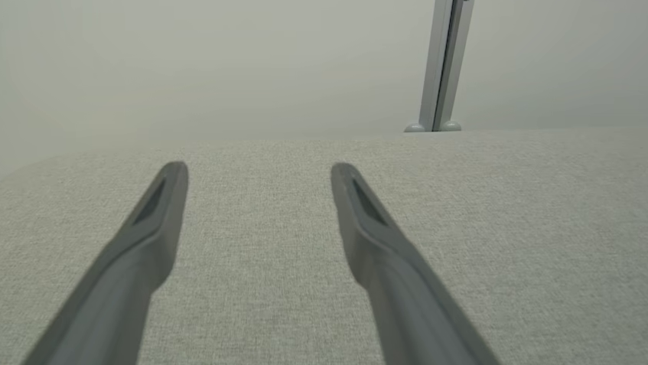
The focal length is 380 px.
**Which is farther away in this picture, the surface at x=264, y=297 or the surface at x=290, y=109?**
the surface at x=290, y=109

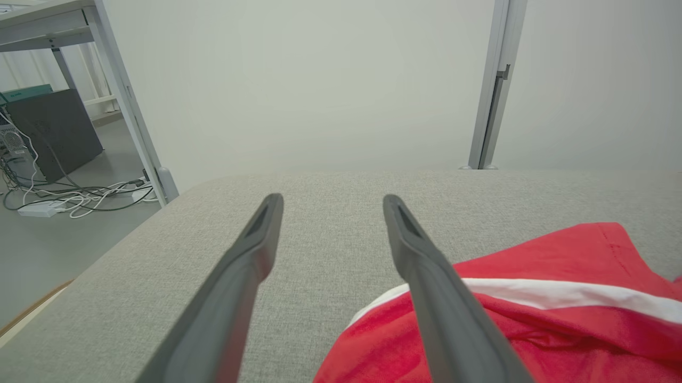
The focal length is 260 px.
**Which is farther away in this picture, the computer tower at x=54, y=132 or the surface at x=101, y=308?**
the computer tower at x=54, y=132

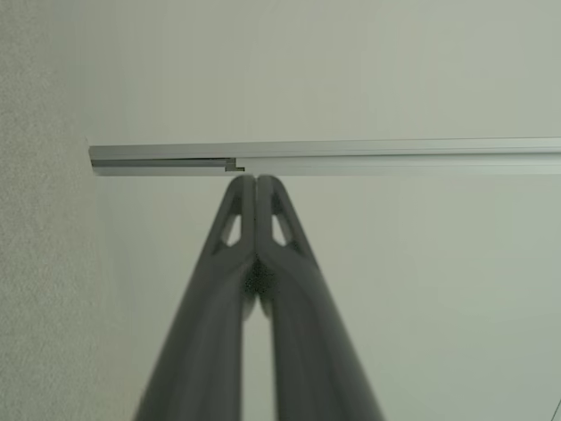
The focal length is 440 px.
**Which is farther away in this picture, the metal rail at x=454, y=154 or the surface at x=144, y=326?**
the surface at x=144, y=326

